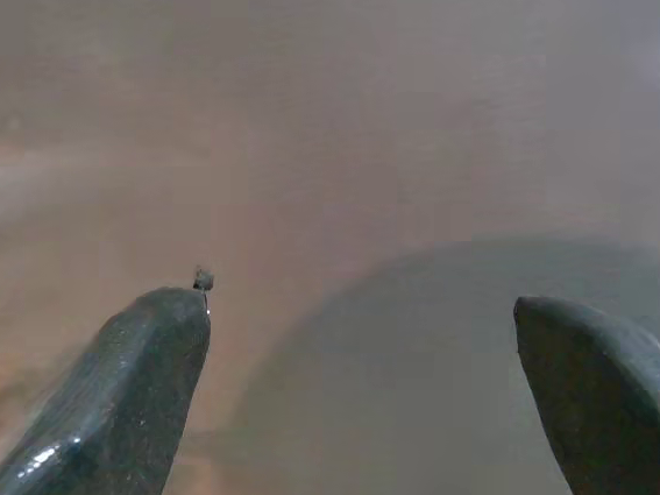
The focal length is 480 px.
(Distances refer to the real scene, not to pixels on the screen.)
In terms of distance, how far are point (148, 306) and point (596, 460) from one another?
0.076m

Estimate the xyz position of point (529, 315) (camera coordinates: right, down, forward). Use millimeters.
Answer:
(39, 13, 93)

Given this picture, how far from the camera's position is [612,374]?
0.067 m

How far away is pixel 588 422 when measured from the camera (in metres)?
0.074

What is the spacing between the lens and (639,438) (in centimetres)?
6.3

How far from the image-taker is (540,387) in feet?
0.296

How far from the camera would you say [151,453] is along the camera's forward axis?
69 mm

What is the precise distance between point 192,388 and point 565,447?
6.8 cm

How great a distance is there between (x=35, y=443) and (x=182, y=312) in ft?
0.112

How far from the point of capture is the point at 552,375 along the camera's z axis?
86mm

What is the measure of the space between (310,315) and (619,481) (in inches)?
5.56

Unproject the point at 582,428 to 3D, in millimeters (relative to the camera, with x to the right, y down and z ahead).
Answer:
(41, 29, 76)

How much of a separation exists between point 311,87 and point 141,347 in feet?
0.417

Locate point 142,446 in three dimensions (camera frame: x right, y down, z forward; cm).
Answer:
(-2.7, 2.8, 6.6)

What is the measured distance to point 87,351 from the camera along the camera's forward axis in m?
0.068

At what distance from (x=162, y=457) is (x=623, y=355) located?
0.070 m

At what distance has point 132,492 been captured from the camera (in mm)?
65

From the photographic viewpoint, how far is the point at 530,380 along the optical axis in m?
0.095
